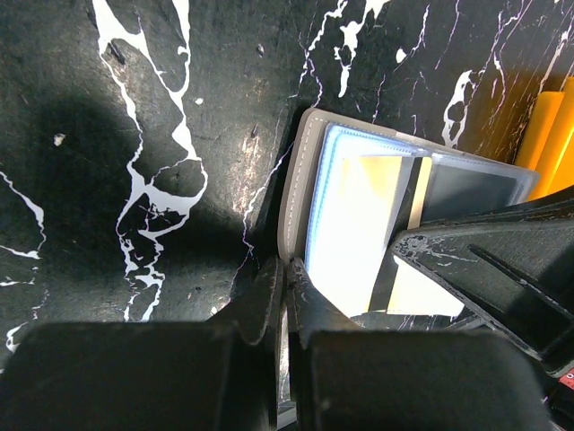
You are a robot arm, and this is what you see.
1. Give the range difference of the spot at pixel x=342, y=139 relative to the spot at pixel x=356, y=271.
-3.9 cm
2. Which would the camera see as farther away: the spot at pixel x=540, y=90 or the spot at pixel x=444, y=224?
the spot at pixel x=540, y=90
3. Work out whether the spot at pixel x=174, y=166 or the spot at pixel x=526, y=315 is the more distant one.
the spot at pixel x=526, y=315
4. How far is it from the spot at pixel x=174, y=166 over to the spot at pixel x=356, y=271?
10.6 cm
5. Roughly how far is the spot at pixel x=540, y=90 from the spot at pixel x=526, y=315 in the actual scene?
16.9 cm
